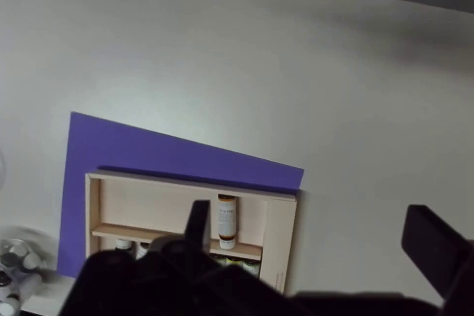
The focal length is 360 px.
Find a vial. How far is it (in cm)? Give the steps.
Pixel: (227, 230)
Edge pixels: (227, 195), (227, 249)
Span in pixels = 249 - 195 = 54 px
Physical span: about 7.8 cm
Depth = focal length * physical span / span in pixels = 360 * 7.8 / 54 = 52.0 cm
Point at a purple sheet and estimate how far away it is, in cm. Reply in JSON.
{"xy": [114, 146], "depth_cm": 49.6}
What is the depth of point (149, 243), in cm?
51.3
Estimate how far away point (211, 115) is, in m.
0.474
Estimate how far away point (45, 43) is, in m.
0.472
